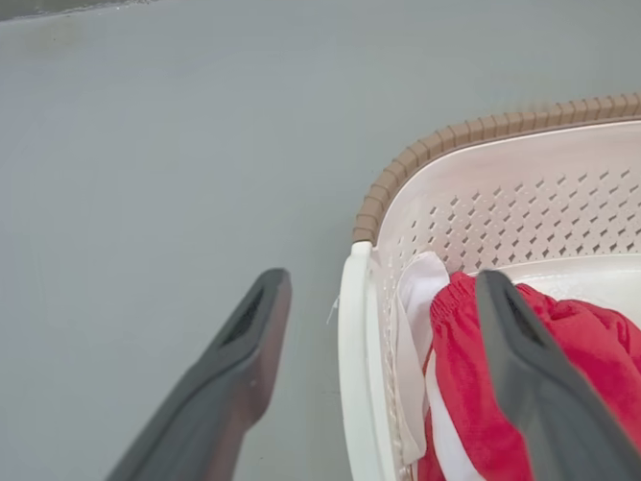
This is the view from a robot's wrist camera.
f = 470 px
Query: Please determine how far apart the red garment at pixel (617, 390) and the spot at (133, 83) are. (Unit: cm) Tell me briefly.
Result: The distance is about 43.8 cm.
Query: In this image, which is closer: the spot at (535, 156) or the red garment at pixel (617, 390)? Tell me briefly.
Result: Going with the red garment at pixel (617, 390).
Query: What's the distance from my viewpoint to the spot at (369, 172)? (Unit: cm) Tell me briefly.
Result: 37.7 cm.
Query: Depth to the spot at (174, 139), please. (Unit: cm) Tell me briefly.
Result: That's 40.9 cm.
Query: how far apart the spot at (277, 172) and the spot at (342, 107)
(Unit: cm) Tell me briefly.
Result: 8.3 cm or so.
